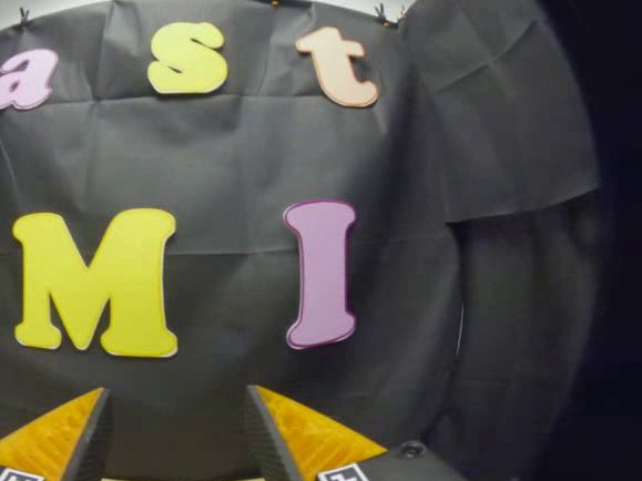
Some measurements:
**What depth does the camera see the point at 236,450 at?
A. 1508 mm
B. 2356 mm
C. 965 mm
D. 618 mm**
D.

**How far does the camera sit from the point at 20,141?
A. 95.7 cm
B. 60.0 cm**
B.

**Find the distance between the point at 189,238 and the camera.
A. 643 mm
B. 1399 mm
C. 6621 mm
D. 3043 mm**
A.

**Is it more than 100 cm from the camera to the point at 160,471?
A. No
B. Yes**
A.

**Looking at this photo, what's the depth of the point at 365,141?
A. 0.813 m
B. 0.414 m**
A.

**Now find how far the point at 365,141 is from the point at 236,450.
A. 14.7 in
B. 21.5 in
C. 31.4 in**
C.

